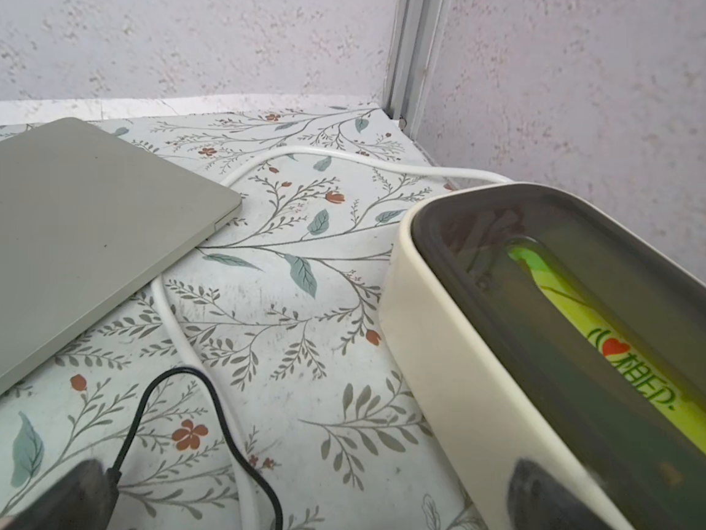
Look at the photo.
**Determine the left-right offset of the box near (458, 350) from the fingertips. Give it in inches. Use a full sentence.**
The lateral move that lines the hand up with the box near (458, 350) is 2.2 inches to the right.

**Suppose you drive the end effector forward by 3 inches. Would you still come up short of the box near (458, 350)? (yes/no)**
no

